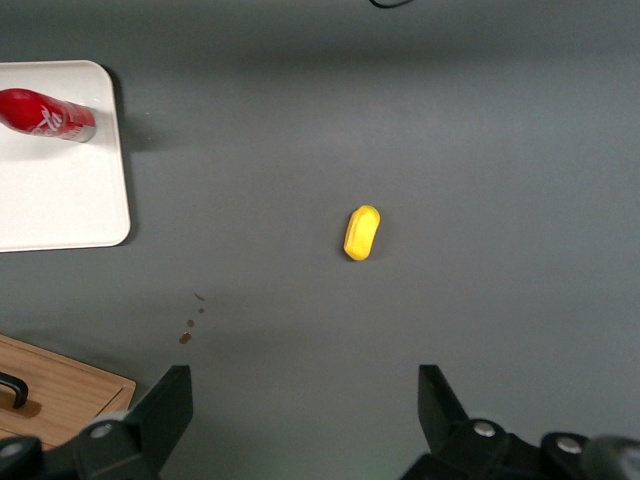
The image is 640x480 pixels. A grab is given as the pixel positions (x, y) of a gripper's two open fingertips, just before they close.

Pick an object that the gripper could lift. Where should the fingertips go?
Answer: [[341, 225], [376, 236]]

